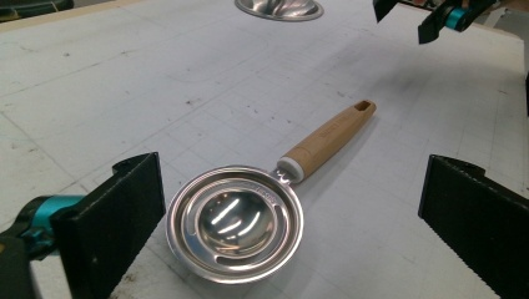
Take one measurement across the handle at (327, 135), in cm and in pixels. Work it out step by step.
Real span ~ 2.1 cm
Opposite edges: (320, 127), (338, 149)
Span in pixels = sqrt((338 - 320)**2 + (149 - 127)**2) = 28 px
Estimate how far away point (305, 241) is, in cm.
15.5
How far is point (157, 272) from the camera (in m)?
0.135
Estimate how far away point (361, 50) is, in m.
0.357
